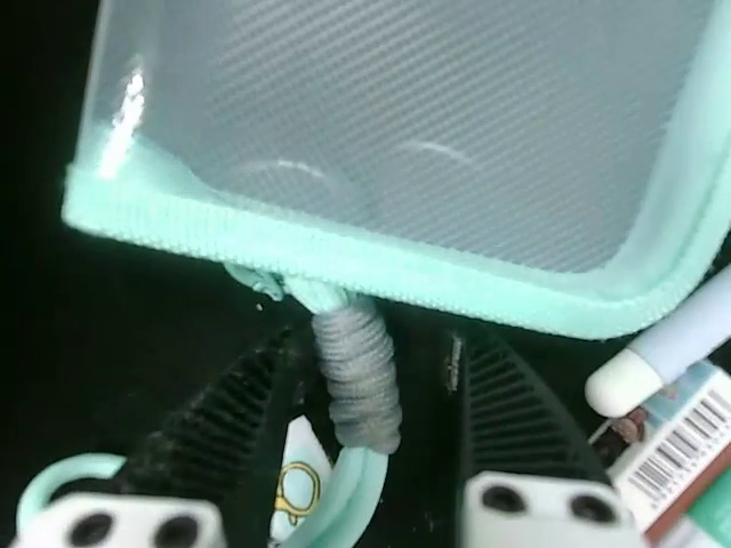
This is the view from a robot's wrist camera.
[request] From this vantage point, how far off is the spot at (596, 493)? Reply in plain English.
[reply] That's 8.7 cm.
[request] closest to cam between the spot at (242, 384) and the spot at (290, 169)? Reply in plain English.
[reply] The spot at (242, 384).
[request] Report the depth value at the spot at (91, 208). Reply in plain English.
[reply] Around 11.2 cm.
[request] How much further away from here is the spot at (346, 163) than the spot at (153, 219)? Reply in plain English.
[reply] That's about 2.8 cm.
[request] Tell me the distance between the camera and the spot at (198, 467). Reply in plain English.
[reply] Somewhere near 9.6 cm.
